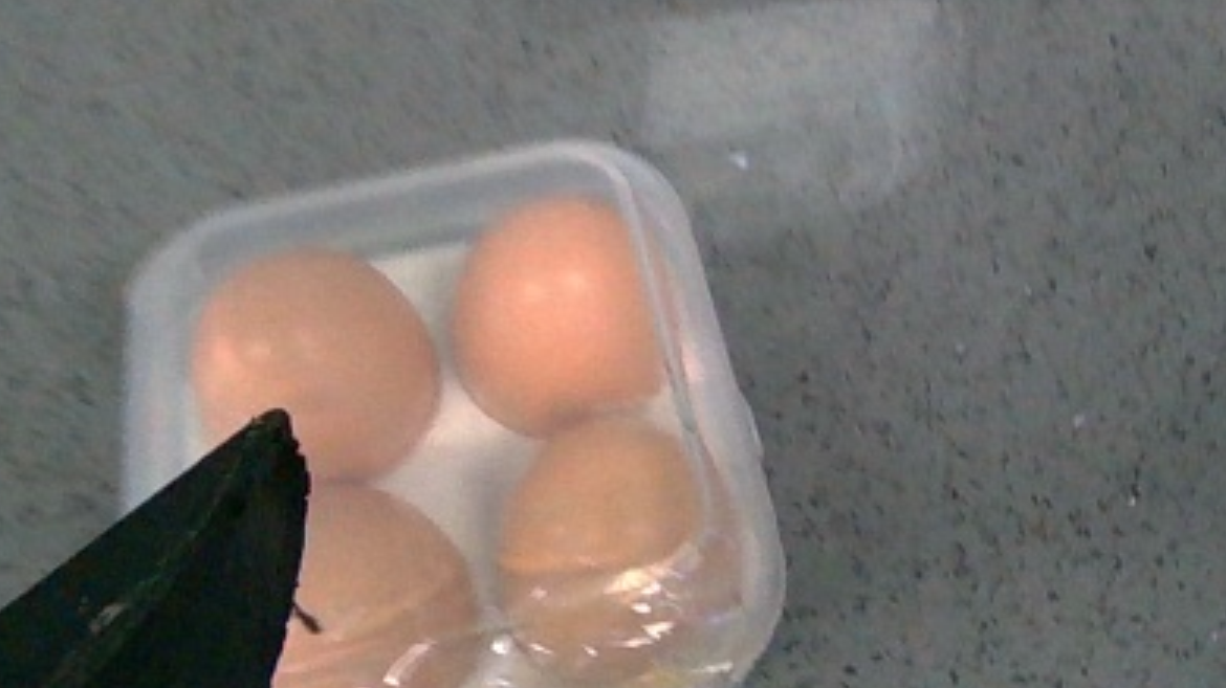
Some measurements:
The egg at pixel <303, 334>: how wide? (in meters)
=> 0.040 meters
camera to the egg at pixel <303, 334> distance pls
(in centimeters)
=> 20.4 centimeters
